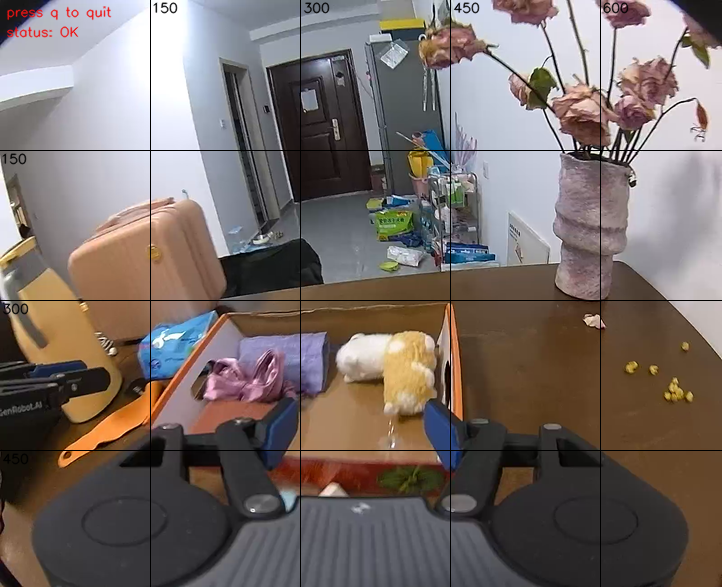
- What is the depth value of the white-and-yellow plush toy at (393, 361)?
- Approx. 37.4 centimeters.
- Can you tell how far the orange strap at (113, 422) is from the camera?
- Approx. 40.9 centimeters.
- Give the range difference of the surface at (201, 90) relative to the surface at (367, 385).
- Approx. 172.5 centimeters.
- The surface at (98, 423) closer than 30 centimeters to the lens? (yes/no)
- No.
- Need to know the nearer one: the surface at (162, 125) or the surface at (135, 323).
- The surface at (135, 323).
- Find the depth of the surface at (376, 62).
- Approx. 220.0 centimeters.
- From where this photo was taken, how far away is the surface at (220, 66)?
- Approx. 241.5 centimeters.
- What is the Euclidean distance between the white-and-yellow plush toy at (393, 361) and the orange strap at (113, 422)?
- Approx. 44.7 centimeters.
